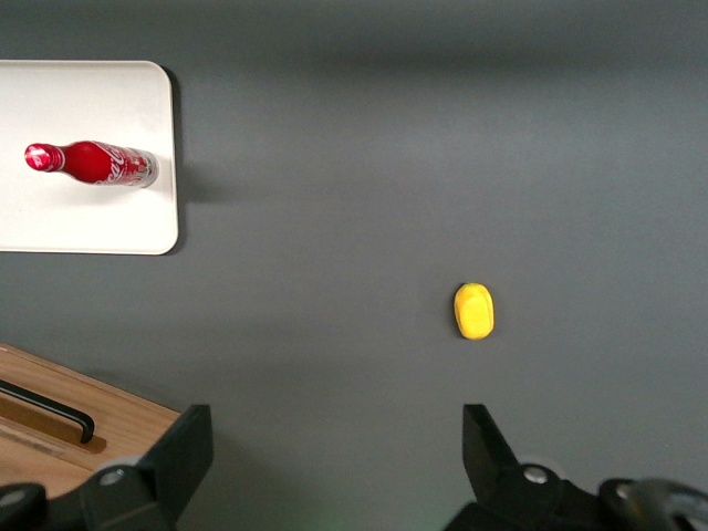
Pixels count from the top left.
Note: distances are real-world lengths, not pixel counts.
Between the spot at pixel (274, 272) and the spot at pixel (461, 481), the distance is 44 cm.
The camera is separated from the spot at pixel (116, 92) by 59 cm.
The estimated depth of the spot at pixel (444, 379) from the camera is 64 cm.
As far as I can tell, the spot at pixel (461, 481) is 67 cm from the camera.
The picture puts the spot at pixel (402, 117) at a depth of 58 cm.
The spot at pixel (466, 193) sits 59 cm from the camera.
